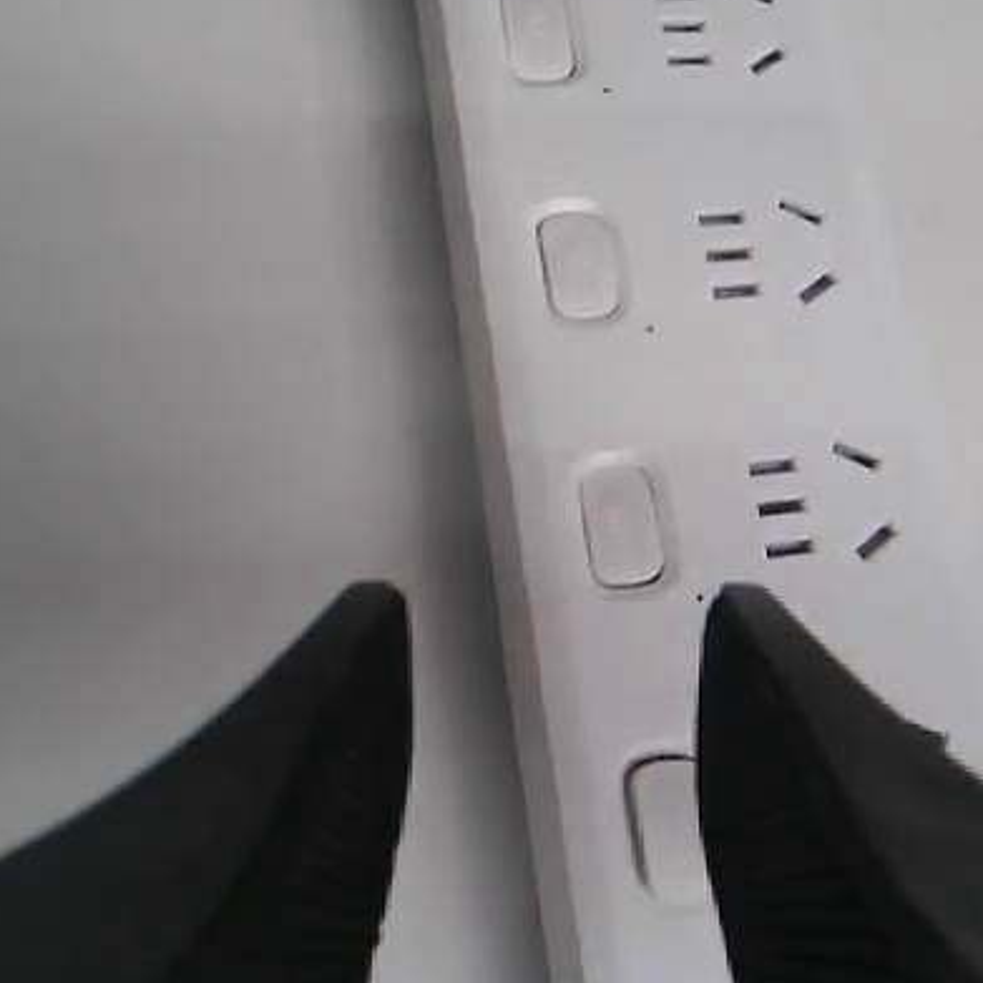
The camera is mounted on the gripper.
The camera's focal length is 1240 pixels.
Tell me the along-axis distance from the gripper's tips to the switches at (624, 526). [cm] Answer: 6.2
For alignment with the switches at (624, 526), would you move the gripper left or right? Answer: right
